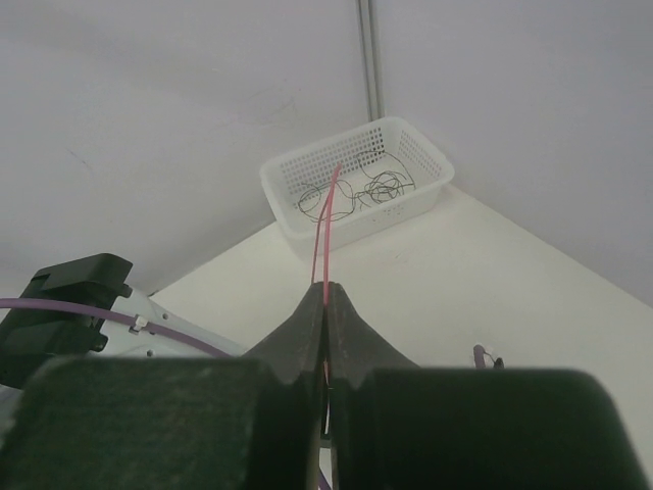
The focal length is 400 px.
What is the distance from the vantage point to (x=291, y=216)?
2.910ft

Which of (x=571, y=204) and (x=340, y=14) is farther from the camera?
(x=340, y=14)

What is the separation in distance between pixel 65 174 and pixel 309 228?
455 millimetres

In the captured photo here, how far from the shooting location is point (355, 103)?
92.8 cm

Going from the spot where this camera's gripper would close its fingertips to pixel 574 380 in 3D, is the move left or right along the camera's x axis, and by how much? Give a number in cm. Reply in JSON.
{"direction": "right", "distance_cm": 2.2}

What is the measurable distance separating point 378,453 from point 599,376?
69.0cm

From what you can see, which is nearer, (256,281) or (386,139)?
(256,281)

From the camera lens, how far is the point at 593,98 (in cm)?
53.1

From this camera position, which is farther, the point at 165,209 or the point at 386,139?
the point at 386,139

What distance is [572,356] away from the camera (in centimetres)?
59.8

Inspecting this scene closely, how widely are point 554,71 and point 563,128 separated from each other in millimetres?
84

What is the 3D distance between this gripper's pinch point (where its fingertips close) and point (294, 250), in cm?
68.7

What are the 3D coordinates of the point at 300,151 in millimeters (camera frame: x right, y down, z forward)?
(-61, -220, 890)

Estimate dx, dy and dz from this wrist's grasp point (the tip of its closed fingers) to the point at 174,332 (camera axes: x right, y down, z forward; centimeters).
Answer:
(-12.5, 5.0, 17.8)

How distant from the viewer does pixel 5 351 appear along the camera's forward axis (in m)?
0.279

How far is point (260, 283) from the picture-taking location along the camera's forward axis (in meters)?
0.790

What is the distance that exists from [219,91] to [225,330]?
44.1 centimetres

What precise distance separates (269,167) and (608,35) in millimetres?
619

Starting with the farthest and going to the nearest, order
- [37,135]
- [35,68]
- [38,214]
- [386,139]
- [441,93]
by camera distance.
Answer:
[386,139], [441,93], [38,214], [37,135], [35,68]

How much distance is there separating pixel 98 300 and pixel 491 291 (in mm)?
605

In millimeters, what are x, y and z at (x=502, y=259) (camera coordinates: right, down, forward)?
(323, 18, 732)

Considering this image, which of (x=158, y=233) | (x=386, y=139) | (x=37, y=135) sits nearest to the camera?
(x=37, y=135)

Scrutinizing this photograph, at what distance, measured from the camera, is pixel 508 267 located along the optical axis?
0.719m

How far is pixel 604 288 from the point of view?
0.661 metres

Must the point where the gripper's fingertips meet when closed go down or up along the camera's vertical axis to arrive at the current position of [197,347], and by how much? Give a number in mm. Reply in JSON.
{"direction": "down", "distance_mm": 65}

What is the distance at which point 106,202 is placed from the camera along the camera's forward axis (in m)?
0.732

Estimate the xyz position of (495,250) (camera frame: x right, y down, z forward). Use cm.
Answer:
(31.7, 0.1, 74.9)
